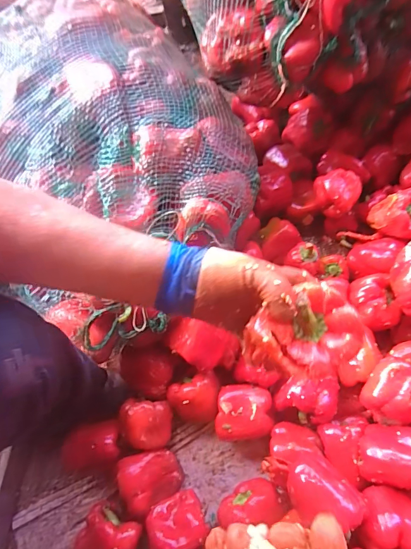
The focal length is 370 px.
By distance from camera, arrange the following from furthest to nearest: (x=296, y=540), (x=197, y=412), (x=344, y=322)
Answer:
1. (x=197, y=412)
2. (x=344, y=322)
3. (x=296, y=540)

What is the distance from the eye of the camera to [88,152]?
60.6 cm

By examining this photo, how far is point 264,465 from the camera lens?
1.856ft

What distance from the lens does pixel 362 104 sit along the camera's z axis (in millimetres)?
739

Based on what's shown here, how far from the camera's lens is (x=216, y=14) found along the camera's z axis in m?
0.610

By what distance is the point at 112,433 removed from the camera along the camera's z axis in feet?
2.068

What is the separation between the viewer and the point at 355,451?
534 millimetres

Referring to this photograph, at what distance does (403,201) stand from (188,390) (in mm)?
487

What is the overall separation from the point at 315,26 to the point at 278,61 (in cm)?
6.9

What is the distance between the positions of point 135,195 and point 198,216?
10.0 centimetres

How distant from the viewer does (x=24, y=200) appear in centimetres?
33.3

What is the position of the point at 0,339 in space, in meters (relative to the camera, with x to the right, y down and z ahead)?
(-0.157, 0.055, 0.321)

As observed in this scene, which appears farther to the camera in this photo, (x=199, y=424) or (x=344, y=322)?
(x=199, y=424)

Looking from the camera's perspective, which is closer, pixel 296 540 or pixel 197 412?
pixel 296 540

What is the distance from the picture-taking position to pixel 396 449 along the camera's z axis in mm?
484

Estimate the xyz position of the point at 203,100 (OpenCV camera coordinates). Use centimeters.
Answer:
(0.8, -27.7, 63.8)

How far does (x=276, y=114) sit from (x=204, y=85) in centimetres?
36.0

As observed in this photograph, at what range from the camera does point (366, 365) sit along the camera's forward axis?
0.574 m

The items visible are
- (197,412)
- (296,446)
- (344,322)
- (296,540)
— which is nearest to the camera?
(296,540)

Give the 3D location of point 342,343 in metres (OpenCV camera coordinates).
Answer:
(0.134, 0.068, 0.335)

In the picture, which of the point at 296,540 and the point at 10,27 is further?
the point at 10,27

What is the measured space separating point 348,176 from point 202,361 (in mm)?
437

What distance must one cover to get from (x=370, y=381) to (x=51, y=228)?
0.473 metres
